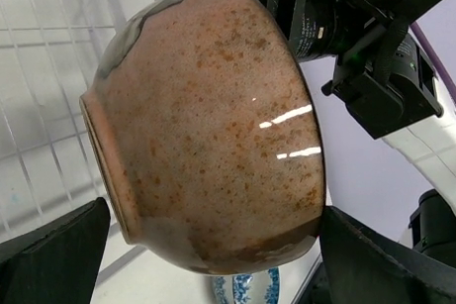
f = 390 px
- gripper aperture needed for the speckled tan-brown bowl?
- ~7.3 cm
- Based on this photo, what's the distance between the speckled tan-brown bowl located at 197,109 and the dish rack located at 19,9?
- ~29.2 cm
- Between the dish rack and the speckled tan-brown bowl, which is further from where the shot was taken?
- the dish rack
